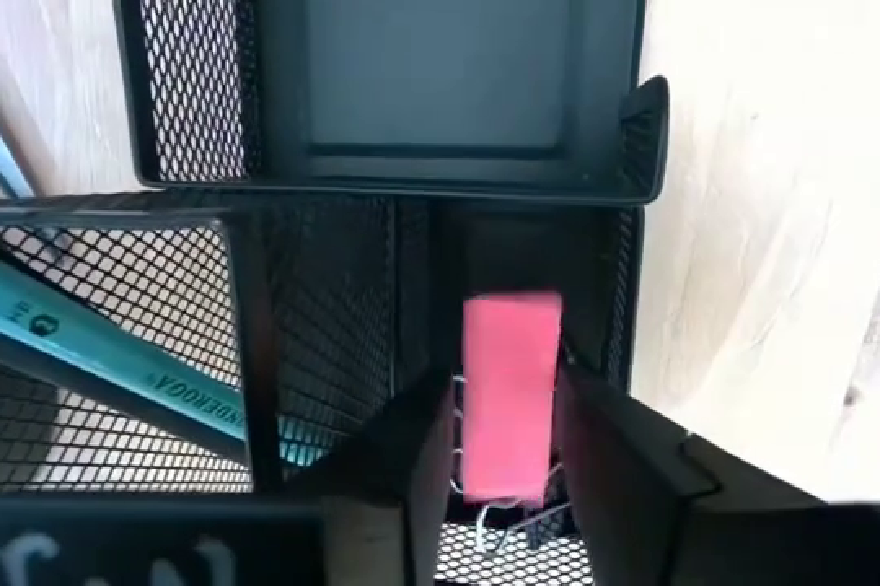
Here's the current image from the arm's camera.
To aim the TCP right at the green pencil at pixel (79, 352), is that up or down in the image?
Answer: up
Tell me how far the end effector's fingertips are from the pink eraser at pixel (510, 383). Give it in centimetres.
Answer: 1.0 centimetres
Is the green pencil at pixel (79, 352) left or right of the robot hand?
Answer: left
